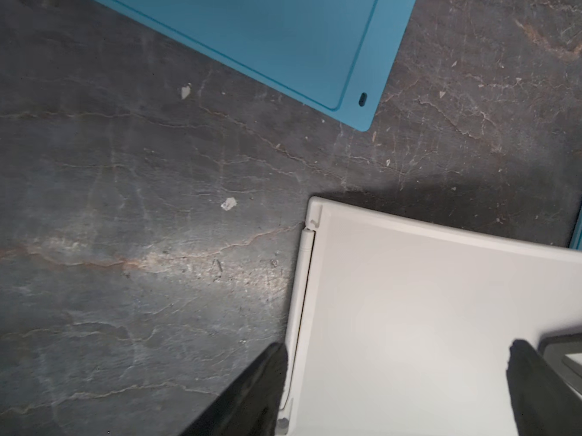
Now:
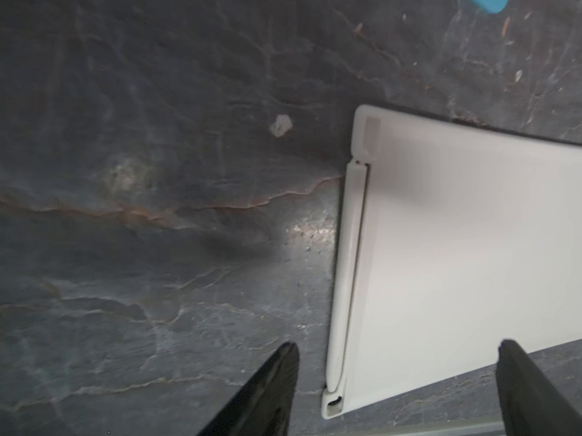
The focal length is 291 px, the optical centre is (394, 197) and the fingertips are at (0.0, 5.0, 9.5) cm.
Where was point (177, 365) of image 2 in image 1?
[147, 374]
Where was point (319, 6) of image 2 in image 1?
[253, 137]
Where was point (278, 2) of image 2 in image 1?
[228, 137]
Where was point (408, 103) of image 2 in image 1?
[314, 184]
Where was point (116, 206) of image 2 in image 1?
[118, 260]
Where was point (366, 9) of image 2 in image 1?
[282, 136]
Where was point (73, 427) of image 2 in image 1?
[63, 427]
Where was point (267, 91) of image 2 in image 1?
[221, 185]
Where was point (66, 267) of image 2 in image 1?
[80, 301]
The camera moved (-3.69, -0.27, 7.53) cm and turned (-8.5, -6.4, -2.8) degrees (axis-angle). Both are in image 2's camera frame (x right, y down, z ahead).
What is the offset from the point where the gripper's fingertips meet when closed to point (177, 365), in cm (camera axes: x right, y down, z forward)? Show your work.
In image 1: (147, 374)
Lens distortion: small
Without the rotation = (147, 374) rotated by (8.5, 6.4, 2.8) degrees = (206, 299)
Disparity in y = 299 - 365 = -66 px
Pixels from centre = 299 - 197 = 102 px
Depth = (focal length · move down - pixels from centre · move ahead) / disparity = (291 · (-0.27) - 102 · 7.53) / (-66) = (-78.57 - 768.06) / (-66) = -846.63 / (-66) = 12.8 cm
Right of the camera ≈ -9.6 cm
Down from the camera ≈ 6.9 cm
Offset = (right, down, depth) - fingertips = (-9.6, 6.9, 12.8) - (0.0, 5.0, 9.5) = (-9.6, 1.9, 3.3) cm
Between the fingers? no
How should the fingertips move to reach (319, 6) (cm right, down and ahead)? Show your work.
In image 1: (253, 137)
Lens distortion: small
Without the rotation = (253, 137) rotated by (8.5, 6.4, 2.8) degrees = (290, 88)
Disparity in y = 88 - 6 = 82 px
Pixels from centre = 88 - 197 = -109 px
Depth = (focal length · move down - pixels from centre · move ahead) / disparity = (291 · (-0.27) - (-109) · 7.53) / 82 = (-78.57 - (-820.77)) / 82 = 742.2 / 82 = 9.1 cm
Right of the camera ≈ -2.4 cm
Down from the camera ≈ -5.6 cm
Offset = (right, down, depth) - fingertips = (-2.4, -5.6, 9.1) - (0.0, 5.0, 9.5) = (-2.4, -10.6, -0.4) cm
Between the fingers? no
